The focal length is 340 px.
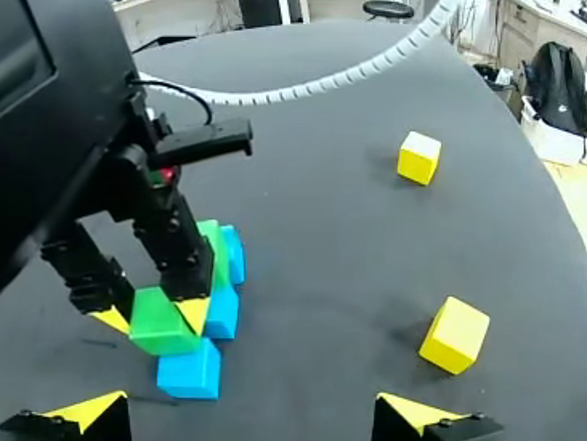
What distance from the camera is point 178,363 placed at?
168 mm

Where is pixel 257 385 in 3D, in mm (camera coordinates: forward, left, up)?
(186, 20, -100)

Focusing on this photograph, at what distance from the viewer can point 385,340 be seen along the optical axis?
0.20 m

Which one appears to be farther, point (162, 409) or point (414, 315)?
point (414, 315)

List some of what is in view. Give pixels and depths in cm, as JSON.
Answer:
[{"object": "green cube", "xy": [162, 321], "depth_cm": 15.6}, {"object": "end blue cube", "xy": [190, 369], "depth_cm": 16.5}]

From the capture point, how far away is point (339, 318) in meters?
0.21

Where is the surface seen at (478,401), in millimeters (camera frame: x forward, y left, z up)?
(165, -120, -105)

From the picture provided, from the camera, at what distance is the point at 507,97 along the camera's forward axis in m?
1.50

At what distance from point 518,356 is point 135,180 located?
24.4 centimetres

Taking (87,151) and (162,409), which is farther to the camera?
(162,409)

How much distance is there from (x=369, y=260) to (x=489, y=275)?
0.10 meters

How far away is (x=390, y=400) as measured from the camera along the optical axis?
3.74 inches

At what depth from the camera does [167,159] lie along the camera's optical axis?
10.3 centimetres

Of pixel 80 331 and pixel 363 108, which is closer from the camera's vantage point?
pixel 80 331

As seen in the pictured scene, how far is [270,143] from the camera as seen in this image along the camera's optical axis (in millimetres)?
338

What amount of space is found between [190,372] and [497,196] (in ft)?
0.95

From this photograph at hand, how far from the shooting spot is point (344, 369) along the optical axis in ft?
0.62

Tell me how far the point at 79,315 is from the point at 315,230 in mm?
203
